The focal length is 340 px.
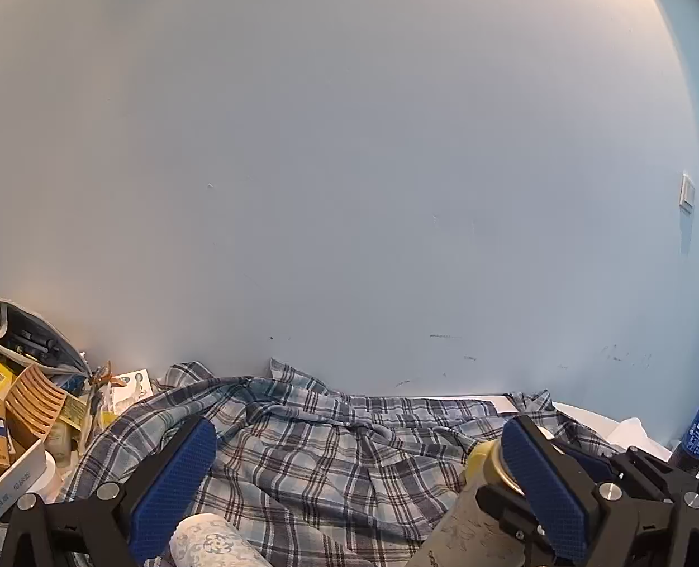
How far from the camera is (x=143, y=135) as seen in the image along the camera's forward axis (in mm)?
375

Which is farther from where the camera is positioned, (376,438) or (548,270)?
(548,270)

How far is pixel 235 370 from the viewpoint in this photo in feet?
1.601

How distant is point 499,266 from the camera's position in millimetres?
515

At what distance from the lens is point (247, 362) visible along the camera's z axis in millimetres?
488

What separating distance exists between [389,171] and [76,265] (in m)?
0.481

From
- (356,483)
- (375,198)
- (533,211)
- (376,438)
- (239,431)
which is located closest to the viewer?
(356,483)

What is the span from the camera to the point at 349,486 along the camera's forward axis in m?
0.338

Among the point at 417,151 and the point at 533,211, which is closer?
the point at 417,151

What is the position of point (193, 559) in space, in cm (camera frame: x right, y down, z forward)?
(-11.3, 18.8, 16.3)

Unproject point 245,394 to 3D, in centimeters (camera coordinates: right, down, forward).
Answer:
(-14.5, 15.2, 44.3)

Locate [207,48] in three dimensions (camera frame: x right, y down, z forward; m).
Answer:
(-0.192, -0.324, 0.356)

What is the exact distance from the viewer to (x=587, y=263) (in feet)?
1.794

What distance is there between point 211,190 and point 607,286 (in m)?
0.746

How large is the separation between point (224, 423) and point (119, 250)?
0.284 metres

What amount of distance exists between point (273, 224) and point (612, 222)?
632mm

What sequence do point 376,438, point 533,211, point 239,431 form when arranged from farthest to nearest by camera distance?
point 533,211 → point 376,438 → point 239,431

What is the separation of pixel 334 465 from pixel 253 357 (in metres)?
0.203

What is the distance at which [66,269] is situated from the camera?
39.6 cm

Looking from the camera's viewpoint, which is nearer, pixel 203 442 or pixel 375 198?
pixel 203 442

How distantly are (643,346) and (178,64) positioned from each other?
1.156 meters

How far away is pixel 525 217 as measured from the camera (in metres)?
0.499

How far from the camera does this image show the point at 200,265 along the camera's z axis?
44.0cm
